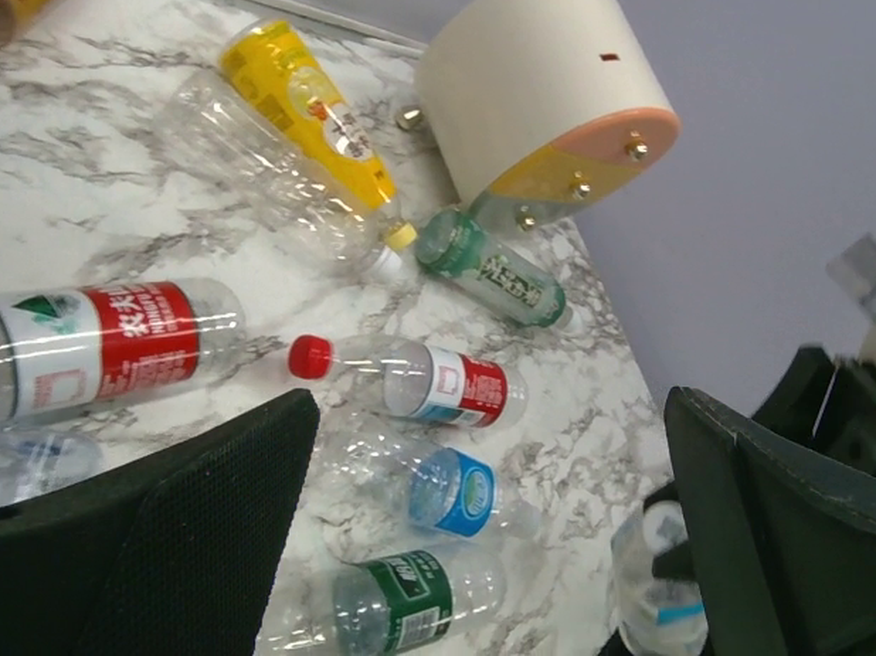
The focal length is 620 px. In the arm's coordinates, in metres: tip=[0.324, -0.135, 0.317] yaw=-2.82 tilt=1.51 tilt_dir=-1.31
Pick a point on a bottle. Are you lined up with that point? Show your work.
Bottle: at (423, 383)
Spot straight below the gripper: (68, 588)
Gap right in the image ≈ 0.175 m
Gap up in the image ≈ 0.173 m
Image right, in the arm's axes = (cos(yaw), sin(yaw)) = (cos(-2.82), sin(-2.82)) = (-0.949, -0.316)
Image up, in the arm's axes = (-sin(yaw), cos(yaw)) = (0.316, -0.949)
Move = gap right × image right + gap up × image up = 0.175 × (-0.949, -0.316) + 0.173 × (0.316, -0.949) = (-0.111, -0.219) m
Goal = tip + move = (0.324, -0.135) + (-0.111, -0.219) = (0.213, -0.354) m
Length of the move = √((-0.111)² + (-0.219)²) = 0.246 m
Lined up (within 0.02 m)? 0.246 ≥ 0.02, so no
